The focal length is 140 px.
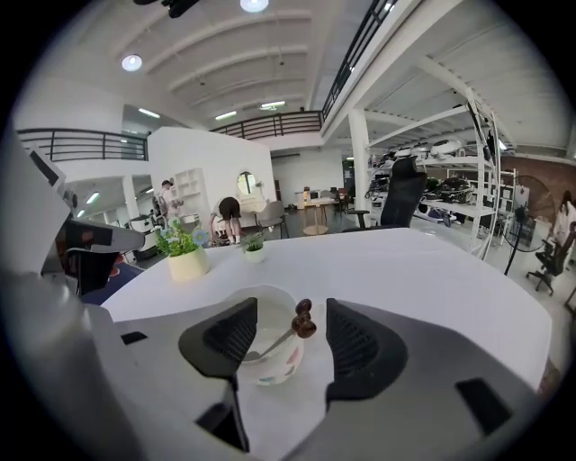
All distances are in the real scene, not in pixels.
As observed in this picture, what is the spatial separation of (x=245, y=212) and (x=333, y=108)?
380.5cm

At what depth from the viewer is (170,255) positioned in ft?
1.08

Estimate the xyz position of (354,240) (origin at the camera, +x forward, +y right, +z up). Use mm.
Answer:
(481, 236, -39)

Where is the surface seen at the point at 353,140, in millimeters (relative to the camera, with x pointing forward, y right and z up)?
(2500, 1353, 1949)

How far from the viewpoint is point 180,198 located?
3557mm

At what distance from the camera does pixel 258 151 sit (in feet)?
11.28

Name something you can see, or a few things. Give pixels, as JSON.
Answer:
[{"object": "cup", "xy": [281, 359]}]

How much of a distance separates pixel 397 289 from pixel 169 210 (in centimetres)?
377.8

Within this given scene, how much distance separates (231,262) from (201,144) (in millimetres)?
4567

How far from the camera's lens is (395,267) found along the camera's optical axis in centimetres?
29.6

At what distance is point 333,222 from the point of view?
13.241 feet

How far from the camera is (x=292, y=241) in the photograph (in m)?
0.55

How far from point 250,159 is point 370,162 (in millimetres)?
3029

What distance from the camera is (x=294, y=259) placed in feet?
1.36

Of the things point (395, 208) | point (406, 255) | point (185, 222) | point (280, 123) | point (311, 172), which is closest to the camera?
point (406, 255)

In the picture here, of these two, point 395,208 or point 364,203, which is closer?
point 395,208

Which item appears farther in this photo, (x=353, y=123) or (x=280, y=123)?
(x=280, y=123)

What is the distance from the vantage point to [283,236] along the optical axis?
10.752ft
